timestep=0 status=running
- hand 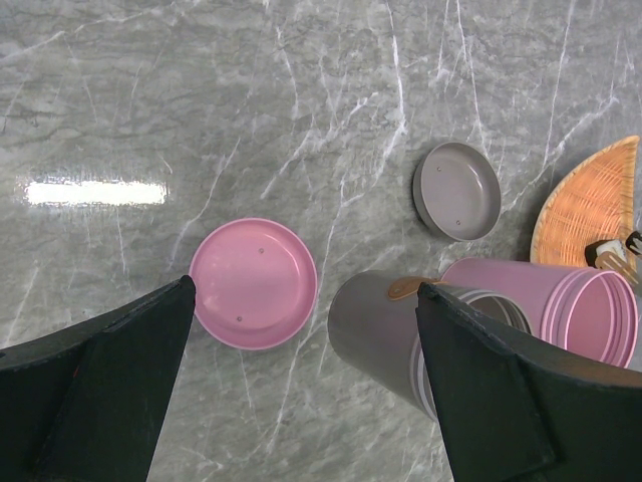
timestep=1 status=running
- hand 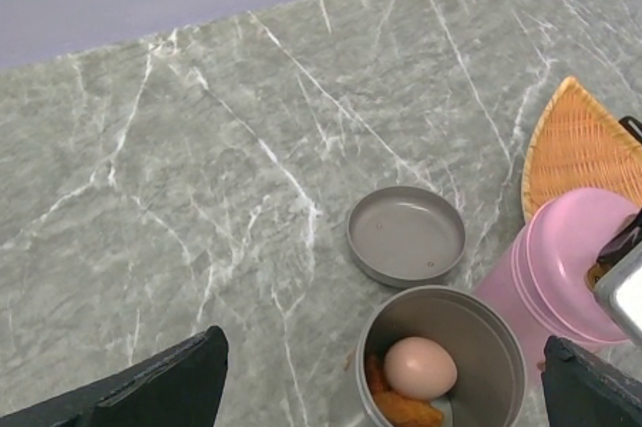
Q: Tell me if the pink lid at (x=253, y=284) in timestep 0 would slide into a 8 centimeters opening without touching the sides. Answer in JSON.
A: {"answer": false}
